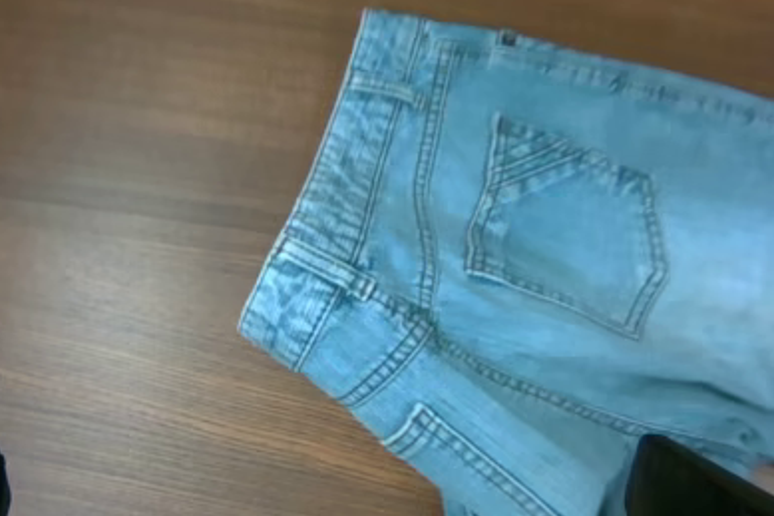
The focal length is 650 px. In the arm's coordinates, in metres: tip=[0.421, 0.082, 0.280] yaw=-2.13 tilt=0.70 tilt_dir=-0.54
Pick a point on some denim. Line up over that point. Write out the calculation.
Denim: at (605, 256)
Going straight down, the gripper lands at: (326, 418)
Offset right in the image: about 0.172 m
Offset up in the image: about 0.098 m
Image right, in the arm's axes = (cos(yaw), sin(yaw)) = (cos(-2.13), sin(-2.13)) = (-0.531, -0.848)
Image up, in the arm's axes = (-sin(yaw), cos(yaw)) = (0.848, -0.531)
Move = offset right * image right + offset up * image up = 0.172 * (-0.531, -0.848) + 0.098 * (0.848, -0.531) = (-0.008, -0.198) m
Goal = tip + move = (0.421, 0.082) + (-0.008, -0.198) = (0.413, -0.116) m
Length of the move = sqrt((-0.008)^2 + (-0.198)^2) = 0.198 m
Already lined up (within 0.02 m)? 0.198 >= 0.02, so no
